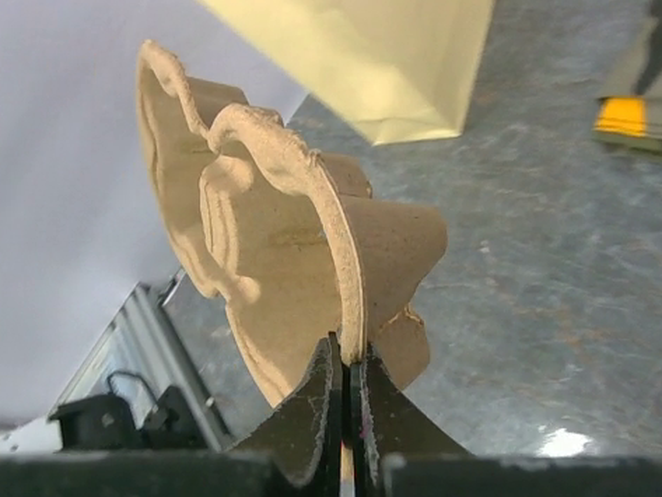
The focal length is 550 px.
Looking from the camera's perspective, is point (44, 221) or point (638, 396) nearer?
point (638, 396)

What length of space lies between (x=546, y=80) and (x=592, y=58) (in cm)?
4.1

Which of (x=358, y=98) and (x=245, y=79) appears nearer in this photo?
(x=358, y=98)

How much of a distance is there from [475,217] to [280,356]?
1.082 feet

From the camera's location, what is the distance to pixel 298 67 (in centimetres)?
50.4

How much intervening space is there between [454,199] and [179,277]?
438 millimetres

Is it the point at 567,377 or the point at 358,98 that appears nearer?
the point at 567,377

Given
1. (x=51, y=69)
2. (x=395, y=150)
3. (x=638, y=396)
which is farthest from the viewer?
(x=51, y=69)

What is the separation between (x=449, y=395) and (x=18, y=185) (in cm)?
57.0

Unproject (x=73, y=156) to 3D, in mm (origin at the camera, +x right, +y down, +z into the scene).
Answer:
(-320, -114, 699)

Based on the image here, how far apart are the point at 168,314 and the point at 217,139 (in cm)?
62.2

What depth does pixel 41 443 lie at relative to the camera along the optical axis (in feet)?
1.636

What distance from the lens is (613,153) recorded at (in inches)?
16.79

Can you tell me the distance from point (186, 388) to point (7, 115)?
374 millimetres

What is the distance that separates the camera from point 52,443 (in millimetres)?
500

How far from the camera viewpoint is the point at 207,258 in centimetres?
25.3

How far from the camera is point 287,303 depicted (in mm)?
214

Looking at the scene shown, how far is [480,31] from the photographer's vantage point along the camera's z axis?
0.554 meters

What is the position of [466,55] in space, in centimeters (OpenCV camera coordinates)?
(13.3, -18.8, 53.5)

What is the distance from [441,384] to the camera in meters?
0.449

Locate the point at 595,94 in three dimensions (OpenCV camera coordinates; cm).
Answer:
(22.4, -13.0, 45.7)

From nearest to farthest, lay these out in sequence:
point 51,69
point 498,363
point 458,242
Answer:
point 498,363 → point 458,242 → point 51,69

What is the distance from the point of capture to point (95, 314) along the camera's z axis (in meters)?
0.827
